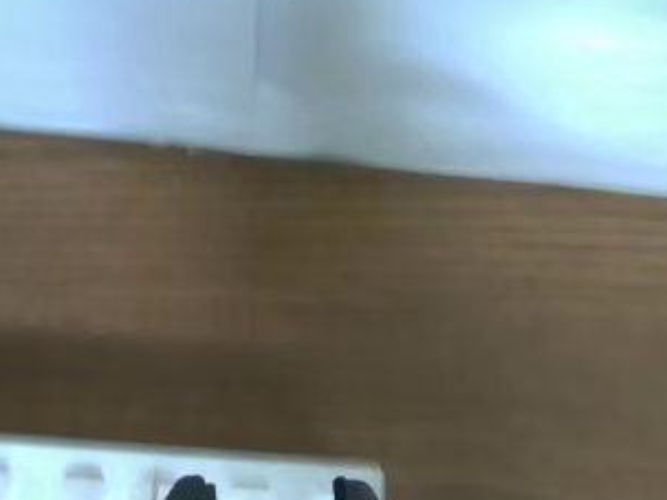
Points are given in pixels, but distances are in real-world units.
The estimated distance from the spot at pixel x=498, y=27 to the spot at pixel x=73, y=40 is 7 inches.
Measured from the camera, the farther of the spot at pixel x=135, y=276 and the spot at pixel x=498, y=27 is the spot at pixel x=135, y=276.
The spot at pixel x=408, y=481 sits 13 inches from the camera.
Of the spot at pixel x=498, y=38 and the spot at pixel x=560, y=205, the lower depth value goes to the spot at pixel x=498, y=38.
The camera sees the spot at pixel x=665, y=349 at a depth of 15 inches.
